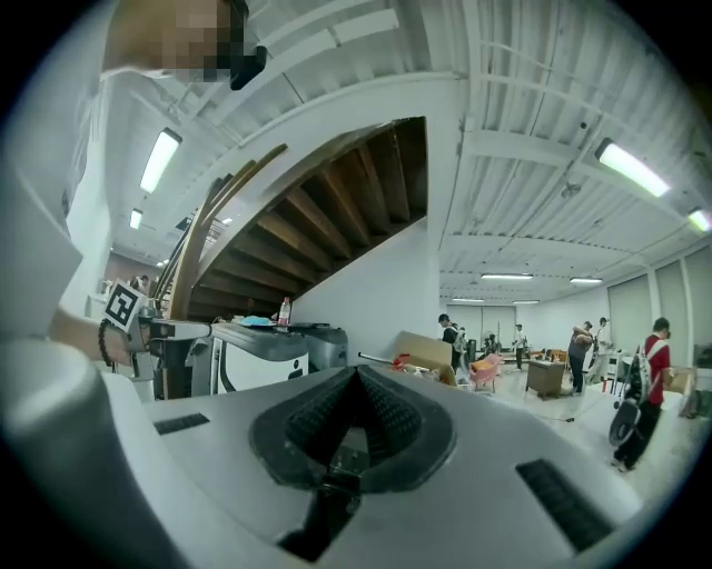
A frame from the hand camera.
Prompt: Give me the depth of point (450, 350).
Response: 1516 millimetres

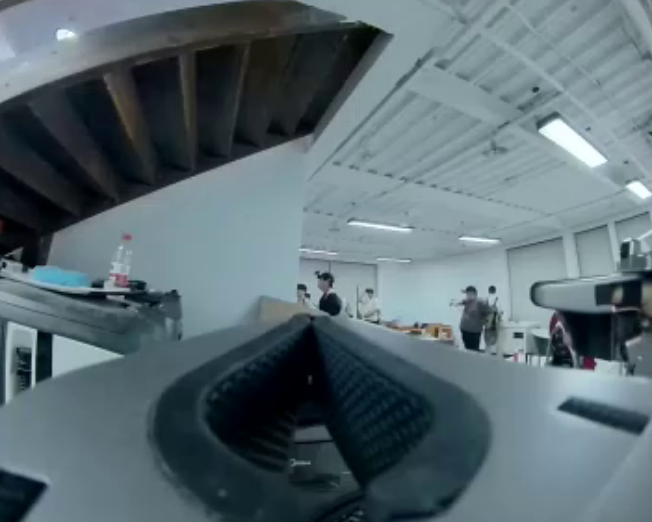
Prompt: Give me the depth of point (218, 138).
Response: 1573 millimetres

